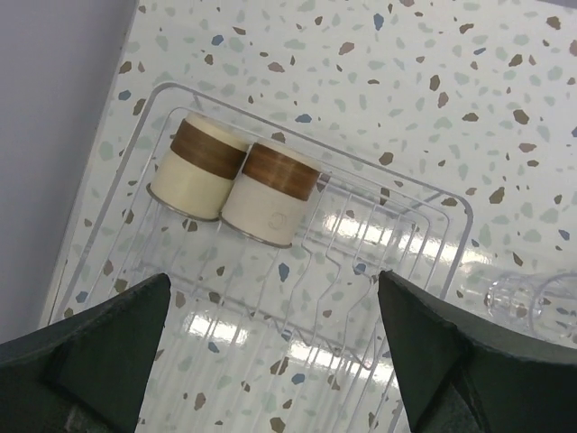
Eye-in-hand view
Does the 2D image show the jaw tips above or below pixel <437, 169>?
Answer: In the 2D image, the jaw tips are below pixel <437, 169>.
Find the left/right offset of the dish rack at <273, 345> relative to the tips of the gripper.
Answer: 0.015 metres to the left or so.
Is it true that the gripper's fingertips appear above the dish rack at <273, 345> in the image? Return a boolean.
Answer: True.
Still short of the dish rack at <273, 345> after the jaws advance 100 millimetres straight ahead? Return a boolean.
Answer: False
